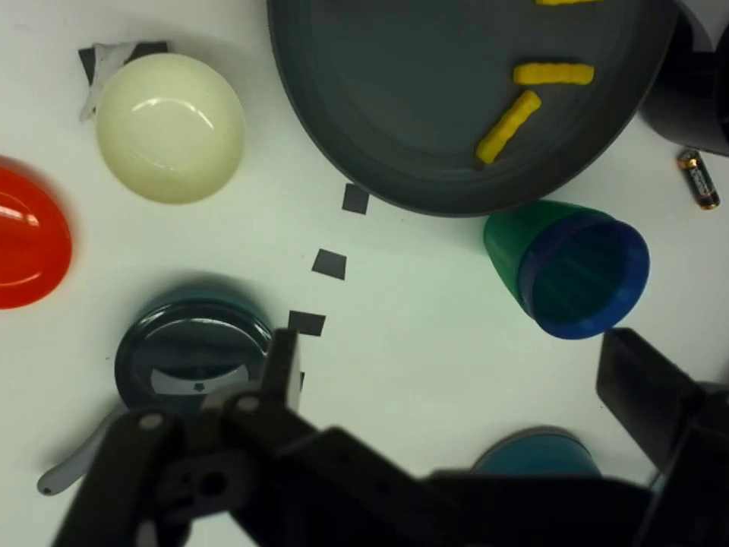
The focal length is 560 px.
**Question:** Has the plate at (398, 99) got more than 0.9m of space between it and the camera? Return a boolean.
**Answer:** False

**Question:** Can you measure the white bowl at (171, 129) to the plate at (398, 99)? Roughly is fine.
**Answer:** 0.15m.

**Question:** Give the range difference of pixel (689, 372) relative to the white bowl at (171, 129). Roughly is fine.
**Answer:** 0.18m.

